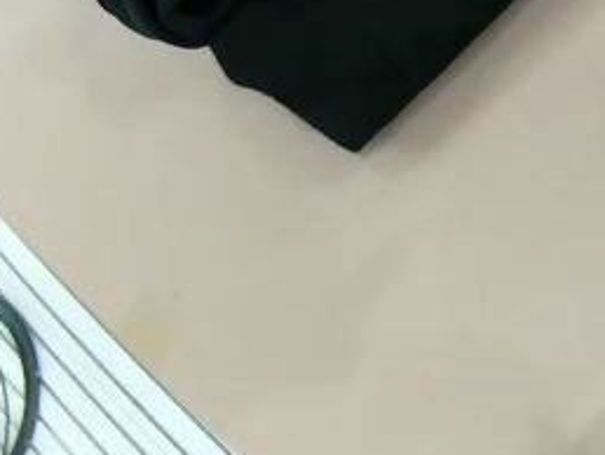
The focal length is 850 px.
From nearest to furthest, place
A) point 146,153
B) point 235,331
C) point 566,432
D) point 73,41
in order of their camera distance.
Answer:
point 566,432 → point 235,331 → point 146,153 → point 73,41

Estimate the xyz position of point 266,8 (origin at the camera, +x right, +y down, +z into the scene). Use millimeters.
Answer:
(-25, -136, 521)

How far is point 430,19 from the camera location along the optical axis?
480mm

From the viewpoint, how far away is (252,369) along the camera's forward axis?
53.8cm

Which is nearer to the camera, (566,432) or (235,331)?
(566,432)

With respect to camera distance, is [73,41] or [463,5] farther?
[73,41]

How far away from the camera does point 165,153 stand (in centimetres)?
59.3

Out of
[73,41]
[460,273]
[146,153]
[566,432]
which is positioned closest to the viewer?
[566,432]

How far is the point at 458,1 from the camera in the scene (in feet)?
1.553

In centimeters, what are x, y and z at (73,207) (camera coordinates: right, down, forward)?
(-17.1, -1.8, 62.6)

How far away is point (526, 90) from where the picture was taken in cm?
48.5

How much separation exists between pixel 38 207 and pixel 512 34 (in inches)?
14.65

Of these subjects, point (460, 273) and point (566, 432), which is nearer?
point (566, 432)

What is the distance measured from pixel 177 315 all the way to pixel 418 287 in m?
0.171

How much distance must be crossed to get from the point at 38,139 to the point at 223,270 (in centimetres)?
20.9

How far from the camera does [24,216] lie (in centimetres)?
64.8

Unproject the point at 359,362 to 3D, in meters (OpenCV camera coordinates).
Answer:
(0.034, 0.080, 0.507)

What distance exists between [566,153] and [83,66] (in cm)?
37.2

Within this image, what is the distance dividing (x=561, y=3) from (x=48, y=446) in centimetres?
61.4

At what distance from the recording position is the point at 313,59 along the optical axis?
50.8 cm

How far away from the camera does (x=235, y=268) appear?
55.4 centimetres

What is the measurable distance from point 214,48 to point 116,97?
0.399ft

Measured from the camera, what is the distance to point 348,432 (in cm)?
50.3
